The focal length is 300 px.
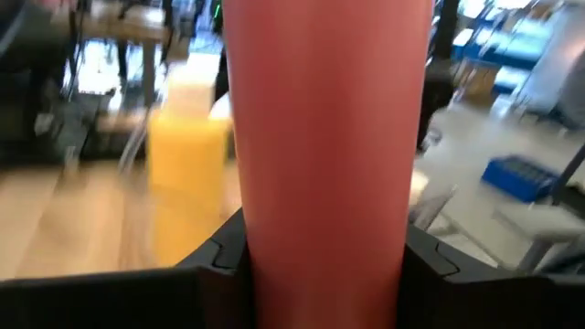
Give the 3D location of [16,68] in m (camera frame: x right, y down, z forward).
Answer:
(-0.290, -0.103, 0.306)

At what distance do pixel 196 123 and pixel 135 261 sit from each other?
0.154 metres

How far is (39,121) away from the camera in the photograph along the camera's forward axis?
35.0 centimetres

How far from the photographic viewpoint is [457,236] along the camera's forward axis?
1807mm

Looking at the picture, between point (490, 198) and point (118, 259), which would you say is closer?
point (118, 259)

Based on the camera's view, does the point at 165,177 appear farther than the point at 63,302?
Yes

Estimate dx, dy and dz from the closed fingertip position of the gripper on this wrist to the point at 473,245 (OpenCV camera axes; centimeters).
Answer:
(104.5, 44.3, 162.5)

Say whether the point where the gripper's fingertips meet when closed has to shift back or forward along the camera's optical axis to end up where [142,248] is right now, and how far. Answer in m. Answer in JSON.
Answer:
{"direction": "forward", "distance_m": 0.161}

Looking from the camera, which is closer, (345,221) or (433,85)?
(345,221)

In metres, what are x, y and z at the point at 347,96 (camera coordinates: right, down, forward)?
(0.010, -0.013, 0.053)

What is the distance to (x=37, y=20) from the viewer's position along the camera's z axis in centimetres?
30.4

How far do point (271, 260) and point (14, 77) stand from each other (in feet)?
1.310

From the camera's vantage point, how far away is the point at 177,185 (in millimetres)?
183

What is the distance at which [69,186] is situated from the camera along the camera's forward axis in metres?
0.326

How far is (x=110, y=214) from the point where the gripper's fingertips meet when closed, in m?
0.278

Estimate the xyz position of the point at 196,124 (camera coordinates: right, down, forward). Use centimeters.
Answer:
(-6.0, -2.6, 18.1)

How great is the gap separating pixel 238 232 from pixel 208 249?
0.010 meters

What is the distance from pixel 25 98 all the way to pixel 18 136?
0.044 metres

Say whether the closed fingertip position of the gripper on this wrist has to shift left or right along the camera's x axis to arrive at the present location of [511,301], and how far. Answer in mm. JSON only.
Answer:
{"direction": "right", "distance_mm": 19}

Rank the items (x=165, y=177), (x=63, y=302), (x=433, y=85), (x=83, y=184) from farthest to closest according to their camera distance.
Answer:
(x=433, y=85) > (x=83, y=184) > (x=165, y=177) > (x=63, y=302)

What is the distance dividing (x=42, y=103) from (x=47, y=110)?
0.012m

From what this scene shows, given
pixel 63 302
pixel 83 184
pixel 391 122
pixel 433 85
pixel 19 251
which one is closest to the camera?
pixel 63 302

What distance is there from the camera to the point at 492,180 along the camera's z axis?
2.552m

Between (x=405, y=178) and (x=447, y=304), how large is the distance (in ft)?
0.084

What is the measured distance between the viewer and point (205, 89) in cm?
18.2

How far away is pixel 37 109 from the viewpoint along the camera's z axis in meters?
0.344

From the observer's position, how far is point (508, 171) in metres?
2.429
